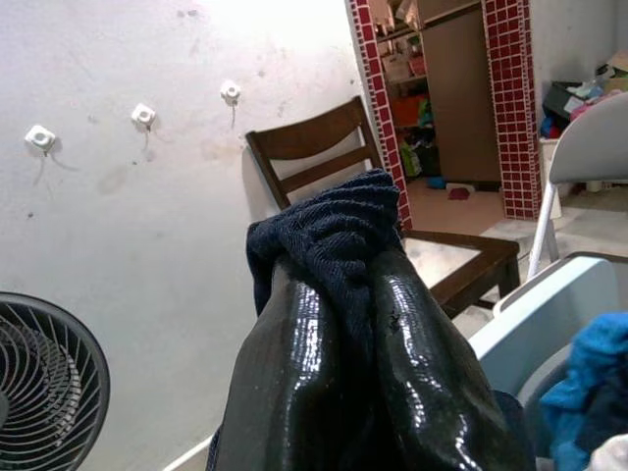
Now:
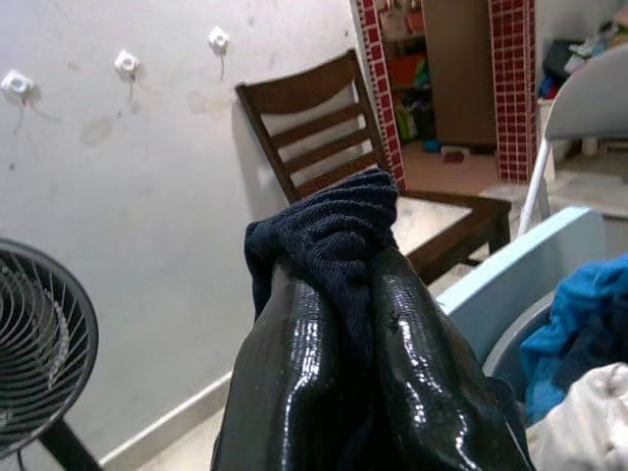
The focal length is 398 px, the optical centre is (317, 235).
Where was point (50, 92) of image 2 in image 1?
[70, 144]
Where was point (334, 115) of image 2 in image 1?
[341, 159]
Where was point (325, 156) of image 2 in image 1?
hidden
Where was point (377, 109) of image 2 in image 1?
[382, 151]
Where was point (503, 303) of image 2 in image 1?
[520, 358]
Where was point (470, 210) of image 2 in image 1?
[478, 252]
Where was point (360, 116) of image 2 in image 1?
[367, 159]
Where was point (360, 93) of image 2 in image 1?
[366, 138]
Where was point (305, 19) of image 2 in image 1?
[313, 69]
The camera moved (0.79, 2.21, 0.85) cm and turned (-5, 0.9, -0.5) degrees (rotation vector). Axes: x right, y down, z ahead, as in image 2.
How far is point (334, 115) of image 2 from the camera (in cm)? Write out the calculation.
Same point in image 1: (341, 159)
Lens distortion: small
With the camera's turn undone = (341, 159) rotated by (5, -0.9, 0.5) degrees = (336, 123)
Shift in y = 123 − 115 = 8 px, too small to triangulate
Depth by eye ≈ 121.3 cm
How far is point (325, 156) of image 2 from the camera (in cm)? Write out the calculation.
Same point in image 1: hidden, so can't triangulate
Depth by eye ≈ 118.6 cm
